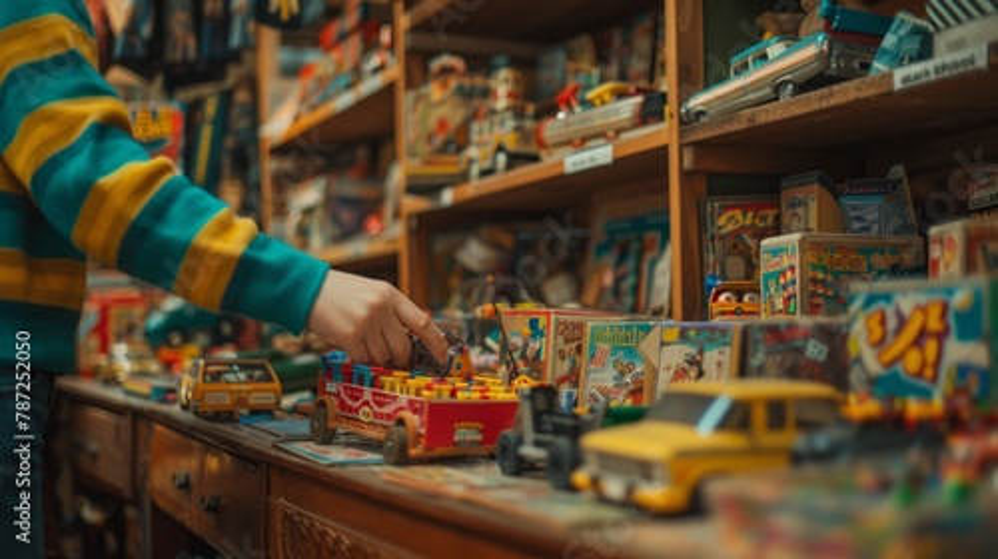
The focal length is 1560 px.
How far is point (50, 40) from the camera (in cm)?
154.9
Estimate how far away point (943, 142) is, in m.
1.818
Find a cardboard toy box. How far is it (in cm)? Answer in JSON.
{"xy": [831, 268], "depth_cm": 166.1}
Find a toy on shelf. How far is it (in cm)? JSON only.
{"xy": [701, 440], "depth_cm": 127.1}
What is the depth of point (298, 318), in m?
1.527
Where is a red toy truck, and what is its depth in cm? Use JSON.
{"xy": [412, 408], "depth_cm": 157.9}
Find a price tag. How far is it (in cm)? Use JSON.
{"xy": [941, 66], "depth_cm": 147.3}
